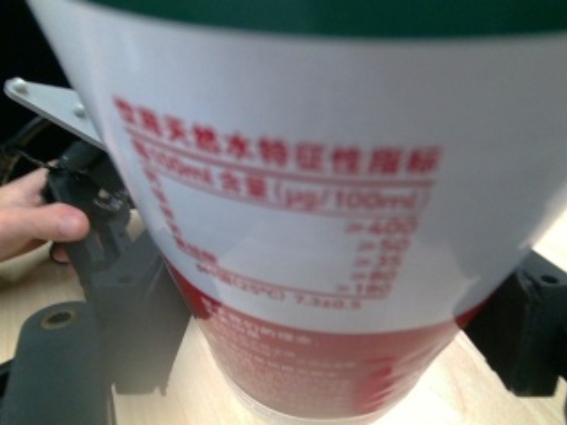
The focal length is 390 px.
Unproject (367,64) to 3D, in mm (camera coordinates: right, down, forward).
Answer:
(7, -12, 31)

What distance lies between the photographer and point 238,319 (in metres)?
0.062

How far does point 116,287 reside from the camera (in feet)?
0.227

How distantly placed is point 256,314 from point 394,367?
2.9 cm

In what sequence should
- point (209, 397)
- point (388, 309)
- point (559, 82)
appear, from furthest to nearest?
1. point (209, 397)
2. point (388, 309)
3. point (559, 82)

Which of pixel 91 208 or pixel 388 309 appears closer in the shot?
pixel 388 309

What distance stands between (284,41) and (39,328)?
2.43 inches

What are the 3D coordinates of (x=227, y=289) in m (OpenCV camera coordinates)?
(-0.008, 0.011, 0.057)

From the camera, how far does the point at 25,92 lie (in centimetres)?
18.8

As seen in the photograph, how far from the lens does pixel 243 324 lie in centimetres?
6.3

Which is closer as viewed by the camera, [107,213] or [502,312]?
[502,312]

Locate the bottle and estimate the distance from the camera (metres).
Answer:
(298, 220), 0.043 metres

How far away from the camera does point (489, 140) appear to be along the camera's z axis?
1.39 inches

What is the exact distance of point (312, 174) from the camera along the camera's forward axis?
0.126 ft

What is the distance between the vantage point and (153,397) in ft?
0.755

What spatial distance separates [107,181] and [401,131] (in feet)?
0.804

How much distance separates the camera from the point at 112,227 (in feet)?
0.808

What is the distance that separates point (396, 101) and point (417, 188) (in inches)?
0.40
